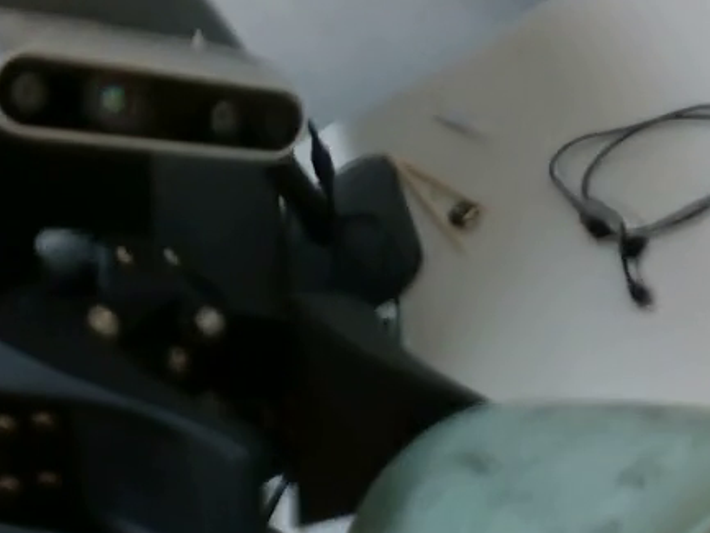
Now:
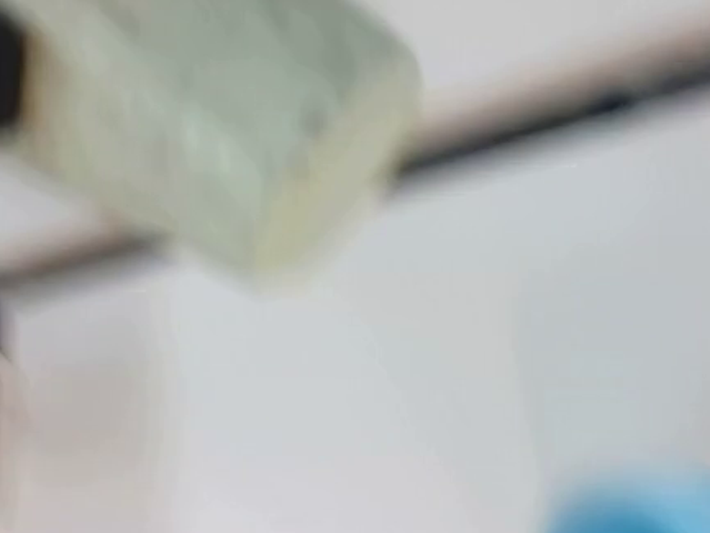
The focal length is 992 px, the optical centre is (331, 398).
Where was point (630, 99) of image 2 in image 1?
out of view
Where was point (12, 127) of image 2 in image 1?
moved
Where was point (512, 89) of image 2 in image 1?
out of view
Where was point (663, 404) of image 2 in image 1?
out of view
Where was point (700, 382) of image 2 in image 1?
out of view
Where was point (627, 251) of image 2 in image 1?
out of view
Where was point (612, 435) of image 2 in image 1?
out of view
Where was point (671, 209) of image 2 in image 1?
out of view
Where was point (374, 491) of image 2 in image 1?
out of view
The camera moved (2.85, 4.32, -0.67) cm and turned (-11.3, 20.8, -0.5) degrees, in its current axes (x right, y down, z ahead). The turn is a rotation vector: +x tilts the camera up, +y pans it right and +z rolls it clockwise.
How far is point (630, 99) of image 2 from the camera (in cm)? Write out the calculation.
Match in image 1: out of view, so can't triangulate
Depth: about 59.1 cm
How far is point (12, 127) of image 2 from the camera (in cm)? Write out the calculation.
Match in image 1: it moved, so can't triangulate
Depth: about 20.3 cm
